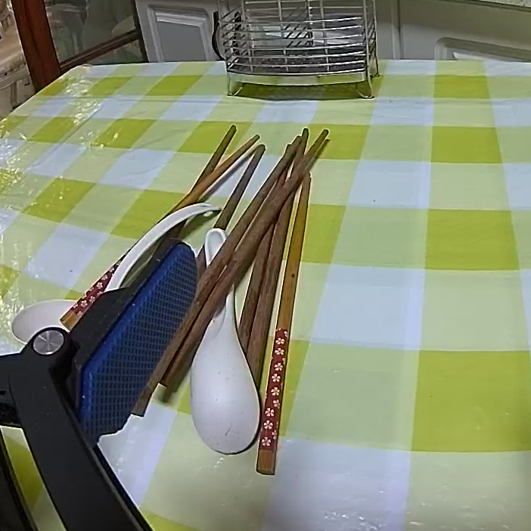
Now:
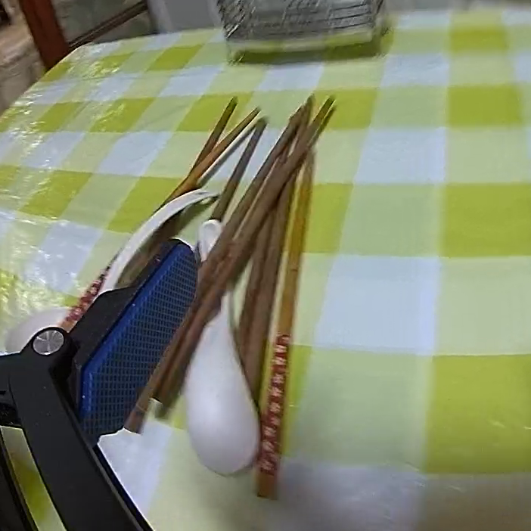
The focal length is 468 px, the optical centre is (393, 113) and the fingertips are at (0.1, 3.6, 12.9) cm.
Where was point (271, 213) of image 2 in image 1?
[271, 227]
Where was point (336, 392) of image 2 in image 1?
[331, 381]
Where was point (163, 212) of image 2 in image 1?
[166, 221]
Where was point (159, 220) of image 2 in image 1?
[163, 229]
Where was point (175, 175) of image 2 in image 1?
[178, 190]
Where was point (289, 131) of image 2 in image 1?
[286, 157]
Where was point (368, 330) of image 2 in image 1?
[361, 328]
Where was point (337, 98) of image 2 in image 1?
[331, 132]
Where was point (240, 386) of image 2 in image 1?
[243, 373]
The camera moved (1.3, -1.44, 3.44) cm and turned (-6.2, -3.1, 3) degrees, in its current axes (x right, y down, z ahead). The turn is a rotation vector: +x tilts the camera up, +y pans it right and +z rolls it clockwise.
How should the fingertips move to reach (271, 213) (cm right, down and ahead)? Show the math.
In image 1: (271, 227)
Lens distortion: small
With the camera's turn undone = (271, 227) rotated by (6.2, 3.1, -3) degrees = (305, 179)
Shift in x = 305 − 271 = 34 px
Pixels from centre = 305 − 393 = -88 px
Depth = (focal length × move right − pixels from centre × move ahead) ÷ shift = (468 × 1.3 − (-88) × 3.44) ÷ 34 = (608.4 − (-302.72)) ÷ 34 = 911.12 ÷ 34 = 26.8 cm
Right of the camera ≈ -7.3 cm
Down from the camera ≈ 6.0 cm
From the fingertips = (right, down, depth) − fingertips = (-7.3, 6.0, 26.8) − (0.1, 3.6, 12.9) = (-7.4, 2.4, 13.9) cm
If I closed now, would that point be between the fingertips? no
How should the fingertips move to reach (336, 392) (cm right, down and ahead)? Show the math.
In image 1: (331, 381)
Lens distortion: large, but it mostly cancels out here
With the camera's turn undone = (331, 381) rotated by (6.2, 3.1, -3) degrees = (371, 318)
Shift in y = 318 − 392 = -74 px
Pixels from centre = 318 − 113 = 205 px
Depth = (focal length × move down − pixels from centre × move ahead) ÷ shift = (468 × (-1.44) − 205 × 3.44) ÷ (-74) = (-673.92 − 705.2) ÷ (-74) = -1379.12 ÷ (-74) = 18.6 cm
Right of the camera ≈ -2.6 cm
Down from the camera ≈ 12.8 cm
From the fingertips = (right, down, depth) − fingertips = (-2.6, 12.8, 18.6) − (0.1, 3.6, 12.9) = (-2.7, 9.2, 5.7) cm
If I closed now, would that point be between the fingertips? no
